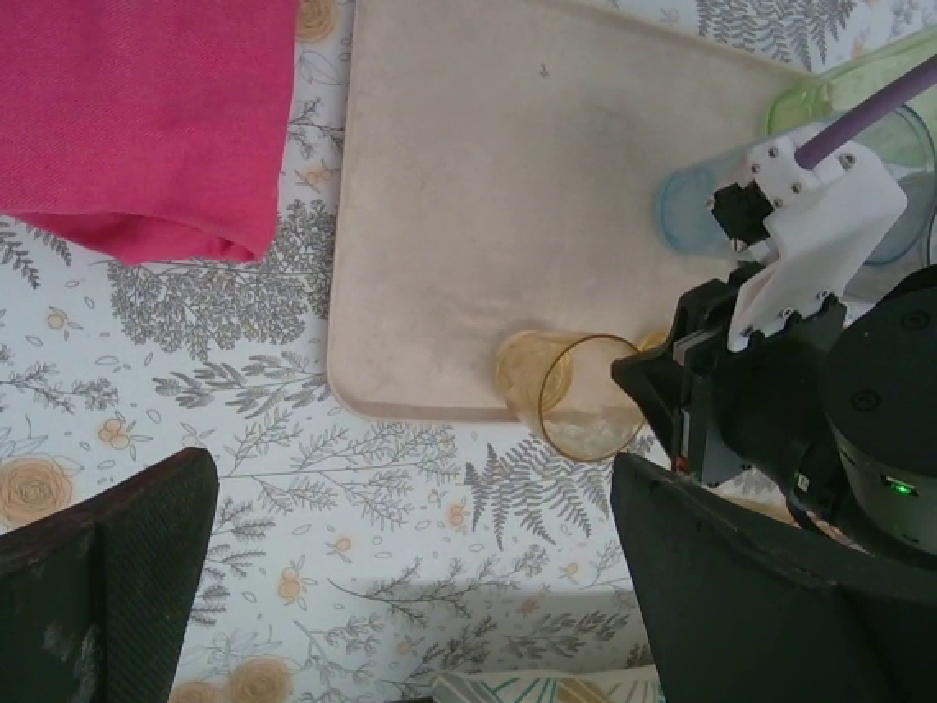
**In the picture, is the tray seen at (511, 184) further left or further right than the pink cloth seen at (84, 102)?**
right

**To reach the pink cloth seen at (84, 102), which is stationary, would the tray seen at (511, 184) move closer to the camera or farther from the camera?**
closer

